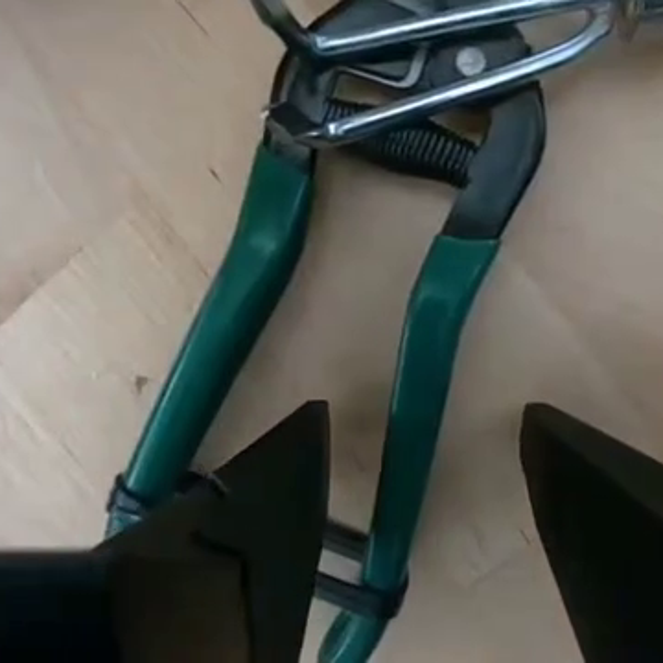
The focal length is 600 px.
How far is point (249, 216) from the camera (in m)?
0.100
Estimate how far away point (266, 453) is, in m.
0.081
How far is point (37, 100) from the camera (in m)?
0.114
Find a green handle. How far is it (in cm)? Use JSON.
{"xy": [264, 249], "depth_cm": 10.0}
